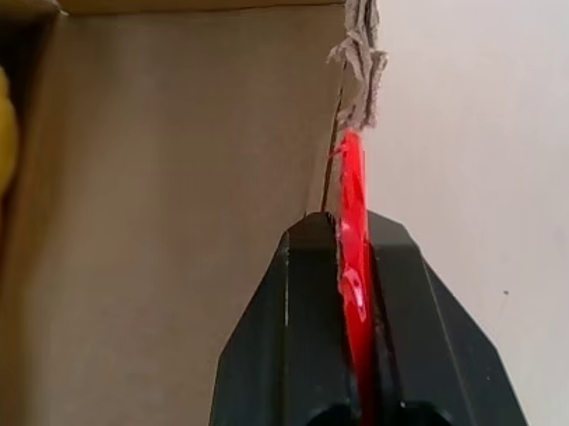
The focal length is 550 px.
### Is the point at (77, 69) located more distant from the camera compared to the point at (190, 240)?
yes

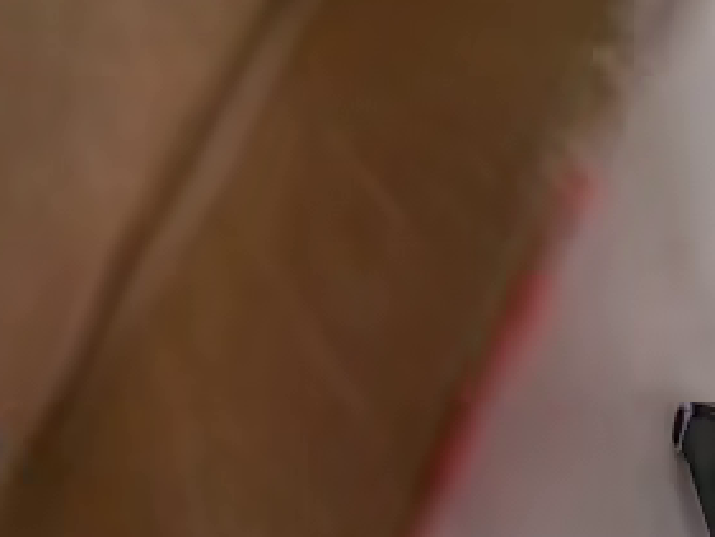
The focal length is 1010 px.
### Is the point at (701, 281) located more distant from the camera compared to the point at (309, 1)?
no

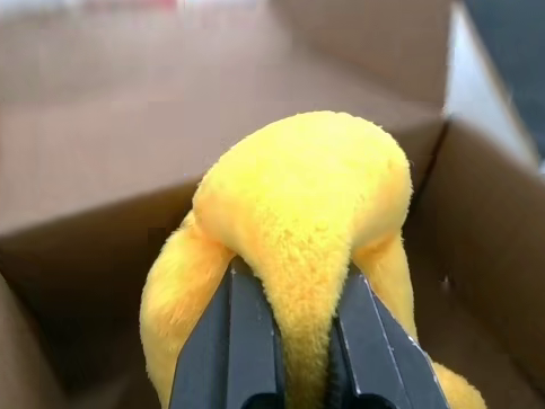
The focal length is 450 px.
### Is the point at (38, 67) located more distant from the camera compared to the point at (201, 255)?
yes

